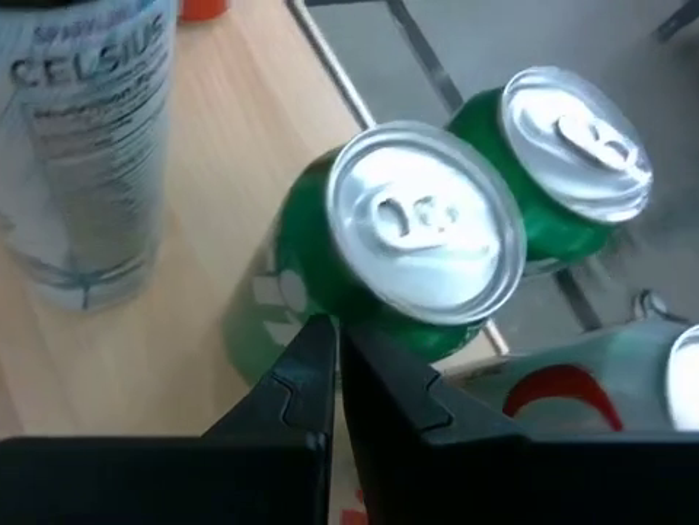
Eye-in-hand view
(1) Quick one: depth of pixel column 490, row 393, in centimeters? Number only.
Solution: 18
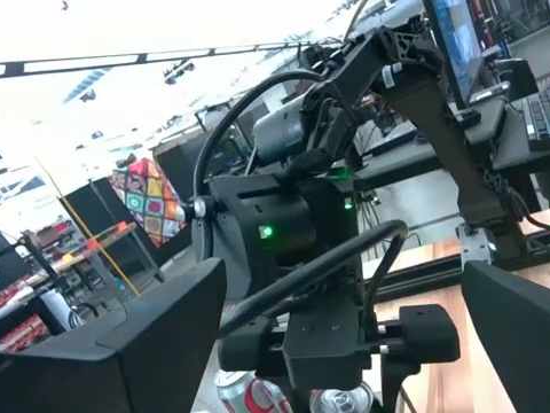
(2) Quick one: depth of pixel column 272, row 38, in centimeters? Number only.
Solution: 502
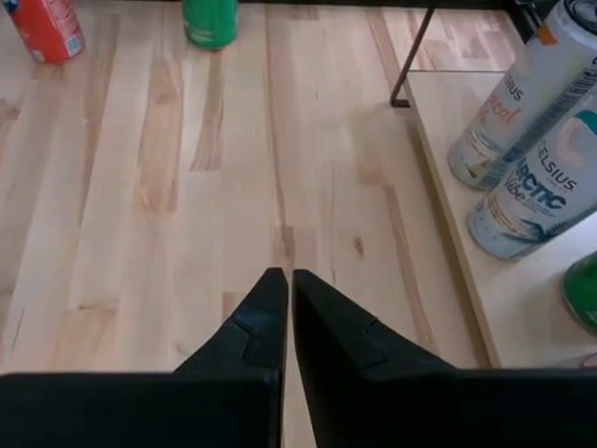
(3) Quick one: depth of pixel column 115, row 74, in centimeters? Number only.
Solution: 45
